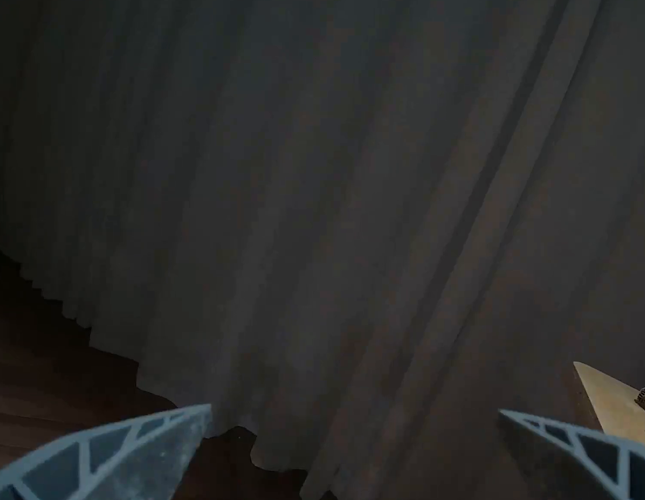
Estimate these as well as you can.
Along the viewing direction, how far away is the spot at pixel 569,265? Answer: 80.2 centimeters.
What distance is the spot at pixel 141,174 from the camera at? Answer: Somewhere near 123.8 centimeters.
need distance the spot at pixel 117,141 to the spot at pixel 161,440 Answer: Estimated: 139.4 centimeters.
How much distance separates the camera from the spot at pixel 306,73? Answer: It's roughly 100.4 centimeters from the lens.
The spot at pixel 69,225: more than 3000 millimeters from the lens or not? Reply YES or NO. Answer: NO
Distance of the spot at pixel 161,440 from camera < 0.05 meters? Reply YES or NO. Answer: NO
